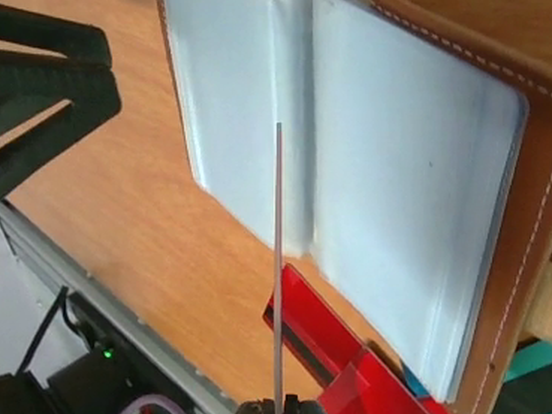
**Question:** What's the depth of point <519, 256> in this frame?
**Answer:** About 11.6cm.

**Question:** i need the depth for point <237, 386>
**Answer:** About 34.8cm.

**Question:** How much distance separates the camera from point <353, 99>?
**Answer:** About 14.3cm.

**Question:** How far away does point <401, 334> sit from the point where this was shot?
**Answer:** About 16.3cm.

**Question:** Which would the camera see as farther away: point <250, 147> or point <353, 408>?
**Answer:** Point <353, 408>.

**Question:** In this picture, how far from the camera is point <271, 274>?
**Answer:** About 25.0cm.

